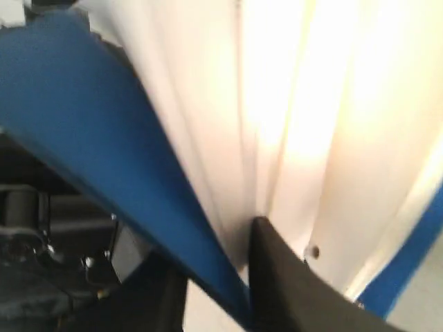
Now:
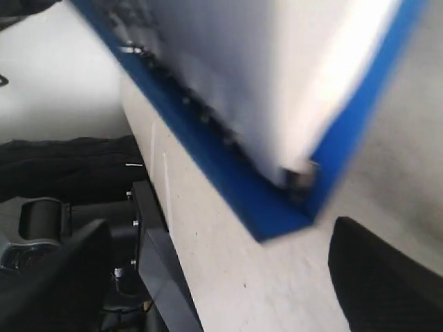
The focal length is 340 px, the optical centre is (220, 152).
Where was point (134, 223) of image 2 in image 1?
[112, 216]
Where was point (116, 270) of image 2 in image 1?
[88, 260]
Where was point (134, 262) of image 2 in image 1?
[108, 254]
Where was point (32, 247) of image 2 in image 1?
[10, 236]
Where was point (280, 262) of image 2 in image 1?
hidden
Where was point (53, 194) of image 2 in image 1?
[29, 182]
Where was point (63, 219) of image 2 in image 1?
[40, 209]
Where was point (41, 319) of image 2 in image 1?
on the gripper
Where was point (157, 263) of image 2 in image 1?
[133, 256]
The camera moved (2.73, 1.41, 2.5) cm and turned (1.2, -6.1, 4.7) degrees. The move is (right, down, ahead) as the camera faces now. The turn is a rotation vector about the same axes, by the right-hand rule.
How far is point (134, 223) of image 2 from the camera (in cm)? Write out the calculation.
In image 1: (112, 216)
Lens distortion: small
Without the rotation = (112, 216) rotated by (-1.2, 6.1, -4.7) degrees = (156, 229)
Shift in x = 156 - 134 = 22 px
Pixels from centre = 156 - 220 = -64 px
Depth = (focal length * move right - pixels from centre * move ahead) / shift = (340 * 2.73 - (-64) * 2.5) / 22 = (928.2 - (-160)) / 22 = 1088.2 / 22 = 49.5 cm
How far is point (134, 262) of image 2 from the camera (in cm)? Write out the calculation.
In image 1: (108, 254)
Lens distortion: small
Without the rotation = (108, 254) rotated by (-1.2, 6.1, -4.7) degrees = (155, 266)
Shift in x = 155 - 134 = 21 px
Pixels from centre = 155 - 220 = -65 px
Depth = (focal length * move right - pixels from centre * move ahead) / shift = (340 * 2.73 - (-65) * 2.5) / 21 = (928.2 - (-162.5)) / 21 = 1090.7 / 21 = 51.9 cm
